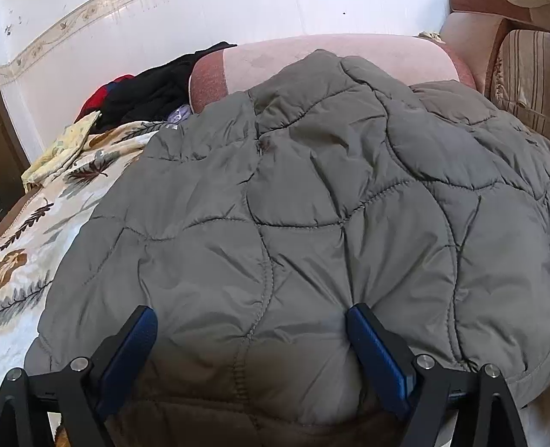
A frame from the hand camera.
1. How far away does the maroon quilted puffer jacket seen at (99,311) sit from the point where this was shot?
I can't answer that: there isn't a maroon quilted puffer jacket in the photo.
2. In three-dimensional space, how far apart are the point at (358,23) and the pale yellow cloth seen at (62,150)?
Somewhere around 1013 millimetres.
